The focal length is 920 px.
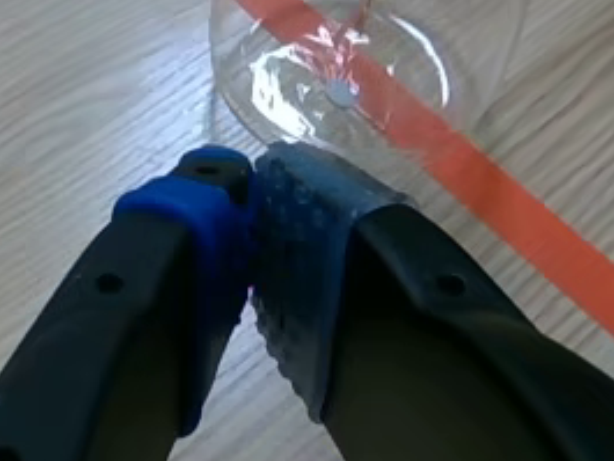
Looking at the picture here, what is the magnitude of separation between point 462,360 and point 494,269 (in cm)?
21.2

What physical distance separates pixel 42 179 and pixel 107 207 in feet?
0.079

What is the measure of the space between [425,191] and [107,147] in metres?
0.104

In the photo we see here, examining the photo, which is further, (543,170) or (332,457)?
(543,170)

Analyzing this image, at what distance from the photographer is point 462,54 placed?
26.2 centimetres

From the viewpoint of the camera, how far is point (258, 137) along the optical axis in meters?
0.291

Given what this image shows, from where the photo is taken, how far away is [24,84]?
304 millimetres

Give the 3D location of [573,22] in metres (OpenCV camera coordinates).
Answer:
(0.096, -0.077, 0.342)

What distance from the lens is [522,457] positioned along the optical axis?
2.87 inches

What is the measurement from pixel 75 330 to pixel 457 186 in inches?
9.22

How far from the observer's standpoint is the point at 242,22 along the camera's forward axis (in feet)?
0.857

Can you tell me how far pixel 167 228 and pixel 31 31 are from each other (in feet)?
0.804

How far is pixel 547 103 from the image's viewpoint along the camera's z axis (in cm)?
32.2

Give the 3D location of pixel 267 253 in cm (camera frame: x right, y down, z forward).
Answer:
(-0.5, 0.3, 11.6)

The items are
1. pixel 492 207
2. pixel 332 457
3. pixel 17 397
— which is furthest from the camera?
pixel 492 207

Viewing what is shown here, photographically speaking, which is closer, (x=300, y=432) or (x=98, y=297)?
(x=98, y=297)

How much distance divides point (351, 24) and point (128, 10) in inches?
4.44

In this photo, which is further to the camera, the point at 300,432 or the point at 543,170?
the point at 543,170

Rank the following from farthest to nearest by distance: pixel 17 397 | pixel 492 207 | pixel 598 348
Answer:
pixel 492 207
pixel 598 348
pixel 17 397

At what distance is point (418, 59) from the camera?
0.258 metres

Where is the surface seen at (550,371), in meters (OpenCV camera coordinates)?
(0.019, 0.011, 0.077)

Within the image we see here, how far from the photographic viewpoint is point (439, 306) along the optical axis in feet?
0.279

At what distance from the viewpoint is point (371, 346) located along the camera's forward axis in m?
0.096
